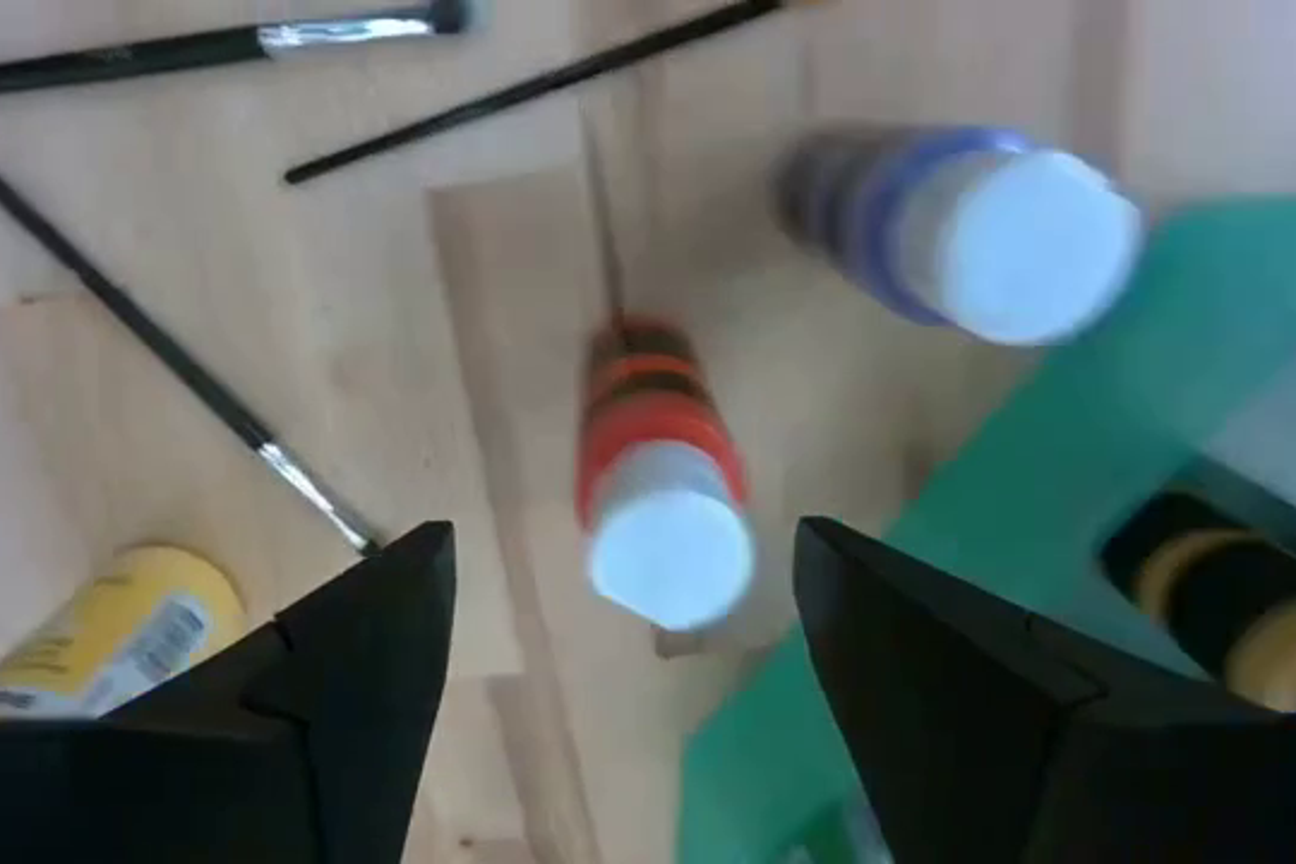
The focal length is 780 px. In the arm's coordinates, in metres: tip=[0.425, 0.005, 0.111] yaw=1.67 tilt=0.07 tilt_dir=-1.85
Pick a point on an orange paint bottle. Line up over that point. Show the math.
Orange paint bottle: at (651, 481)
Where the gripper would land: (645, 509)
Gap right in the image ≈ 0.000 m
Gap up in the image ≈ 0.003 m
Image right, in the arm's axes = (cos(yaw), sin(yaw)) = (cos(1.67), sin(1.67)) = (-0.099, 0.995)
Image up, in the arm's axes = (-sin(yaw), cos(yaw)) = (-0.995, -0.099)
Move = gap right × image right + gap up × image up = 0.000 × (-0.099, 0.995) + 0.003 × (-0.995, -0.099) = (-0.003, 0.000) m
New position = tip + move = (0.425, 0.005) + (-0.003, 0.000) = (0.422, 0.005) m
Distance to move = √((-0.003)² + 0.000²) = 0.003 m
Lined up to begin with (within 0.02 m)? 0.003 < 0.02, so yes
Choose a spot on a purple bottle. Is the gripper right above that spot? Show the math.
Purple bottle: at (958, 222)
Where the gripper would land: (645, 509)
Gap right in the image ≈ 0.042 m
Gap up in the image ≈ 0.044 m
Image right, in the arm's axes = (cos(yaw), sin(yaw)) = (cos(1.67), sin(1.67)) = (-0.099, 0.995)
Image up, in the arm's axes = (-sin(yaw), cos(yaw)) = (-0.995, -0.099)
Move = gap right × image right + gap up × image up = 0.042 × (-0.099, 0.995) + 0.044 × (-0.995, -0.099) = (-0.048, 0.037) m
New position = tip + move = (0.425, 0.005) + (-0.048, 0.037) = (0.377, 0.042) m
Distance to move = √((-0.048)² + 0.037²) = 0.061 m
Lined up (within 0.02 m)? 0.061 ≥ 0.02, so no
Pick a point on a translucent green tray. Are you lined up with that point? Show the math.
Translucent green tray: at (1150, 361)
Where the gripper would land: (645, 509)
Gap right in the image ≈ 0.115 m
Gap up in the image ≈ 0.010 m
Image right, in the arm's axes = (cos(yaw), sin(yaw)) = (cos(1.67), sin(1.67)) = (-0.099, 0.995)
Image up, in the arm's axes = (-sin(yaw), cos(yaw)) = (-0.995, -0.099)
Move = gap right × image right + gap up × image up = 0.115 × (-0.099, 0.995) + 0.010 × (-0.995, -0.099) = (-0.021, 0.113) m
New position = tip + move = (0.425, 0.005) + (-0.021, 0.113) = (0.404, 0.118) m
Distance to move = √((-0.021)² + 0.113²) = 0.115 m
Lined up (within 0.02 m)? 0.115 ≥ 0.02, so no
